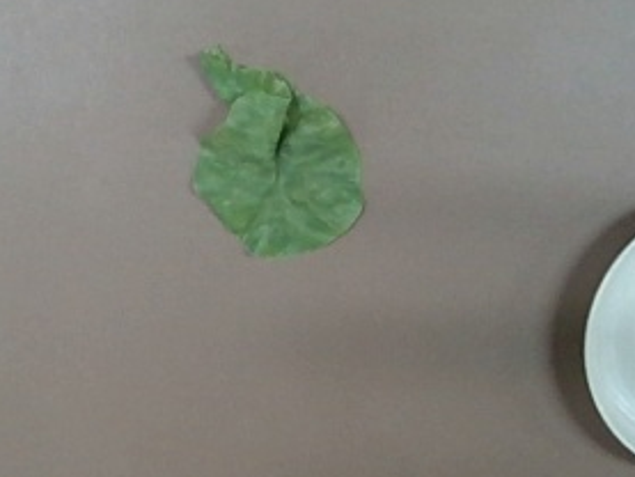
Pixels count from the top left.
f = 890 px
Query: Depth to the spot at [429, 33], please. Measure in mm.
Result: 596 millimeters
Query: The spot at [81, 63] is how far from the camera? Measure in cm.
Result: 57.5 centimeters
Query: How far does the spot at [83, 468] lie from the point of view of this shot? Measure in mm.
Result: 620 millimeters
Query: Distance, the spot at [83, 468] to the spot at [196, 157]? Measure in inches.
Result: 9.3 inches
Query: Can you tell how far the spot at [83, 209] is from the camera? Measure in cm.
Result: 59.1 centimeters
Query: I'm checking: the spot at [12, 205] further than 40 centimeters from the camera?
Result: yes
